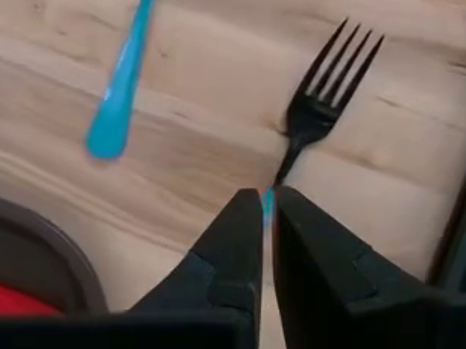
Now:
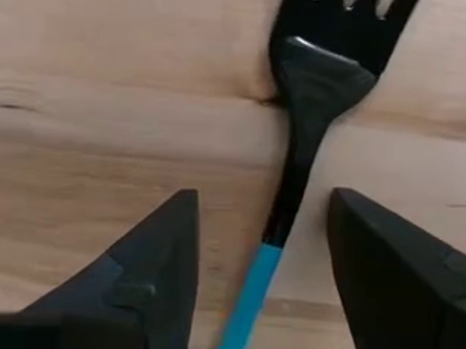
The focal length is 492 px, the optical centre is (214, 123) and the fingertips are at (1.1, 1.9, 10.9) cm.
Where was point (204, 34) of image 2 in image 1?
[262, 101]
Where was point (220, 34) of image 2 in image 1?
[269, 102]
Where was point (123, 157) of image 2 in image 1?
[219, 145]
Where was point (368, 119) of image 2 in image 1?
[322, 148]
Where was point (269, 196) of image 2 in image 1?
[274, 173]
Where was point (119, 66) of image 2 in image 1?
[226, 107]
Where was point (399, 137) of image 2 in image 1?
[335, 159]
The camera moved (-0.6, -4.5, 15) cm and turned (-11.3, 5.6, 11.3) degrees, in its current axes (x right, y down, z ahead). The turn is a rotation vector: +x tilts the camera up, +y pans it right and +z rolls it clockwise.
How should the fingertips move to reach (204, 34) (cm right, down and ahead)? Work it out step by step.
Match in image 1: (262, 101)
Lens distortion: small, but there's too little parallax to triangulate reliably
Depth by eye ~ 10.2 cm
Right of the camera = (x - centre x) * depth / focal length = (204 - 214) * 10.2 / 492 = -0.2 cm
Down from the camera = (y - centre y) * depth / focal length = (34 - 123) * 10.2 / 492 = -1.8 cm
Offset = (right, down, depth) - fingertips = (-0.2, -1.8, 10.2) - (1.1, 1.9, 10.9) = (-1.3, -3.7, -0.7) cm
Is that point where the fingertips would close? no
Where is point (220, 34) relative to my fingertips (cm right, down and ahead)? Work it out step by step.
Match in image 1: (269, 102)
Lens distortion: small, but there's too little parallax to triangulate reliably
Depth by eye ~ 10.2 cm
Right of the camera = (x - centre x) * depth / focal length = (220 - 214) * 10.2 / 492 = 0.1 cm
Down from the camera = (y - centre y) * depth / focal length = (34 - 123) * 10.2 / 492 = -1.8 cm
Offset = (right, down, depth) - fingertips = (0.1, -1.8, 10.2) - (1.1, 1.9, 10.9) = (-1.0, -3.7, -0.7) cm
Is that point where the fingertips would close? no
